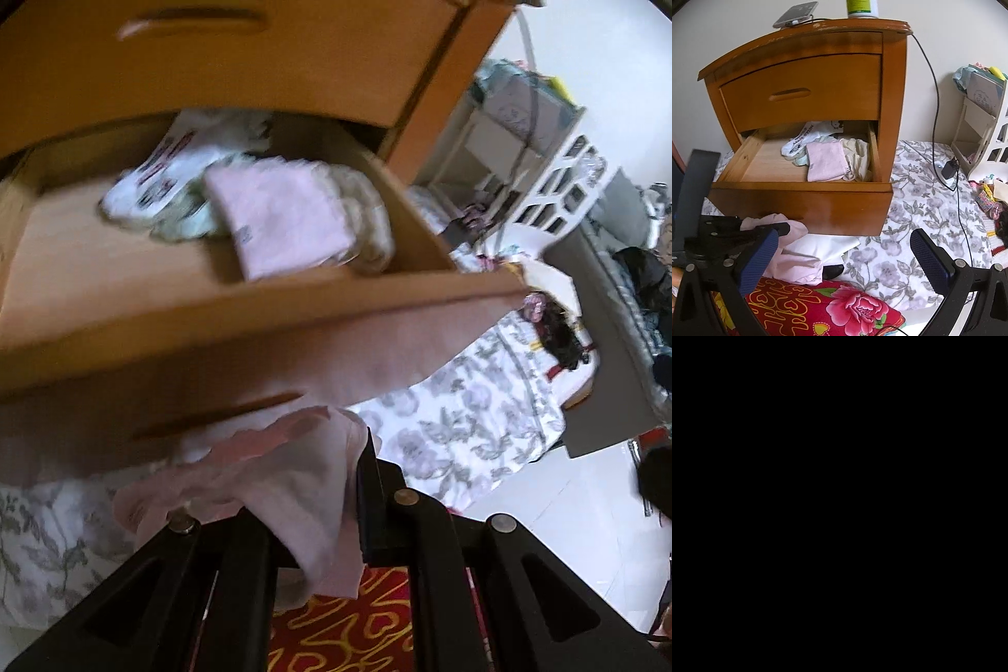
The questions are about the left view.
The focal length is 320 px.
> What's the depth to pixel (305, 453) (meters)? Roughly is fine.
Depth: 0.09 meters.
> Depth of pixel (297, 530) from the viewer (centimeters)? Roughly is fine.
Around 7 centimeters.
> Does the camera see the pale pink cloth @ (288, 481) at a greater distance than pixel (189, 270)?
No
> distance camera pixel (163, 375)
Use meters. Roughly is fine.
Its depth is about 0.10 meters.
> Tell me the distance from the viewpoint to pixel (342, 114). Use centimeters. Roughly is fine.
It's 22 centimeters away.
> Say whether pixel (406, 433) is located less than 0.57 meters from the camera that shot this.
Yes
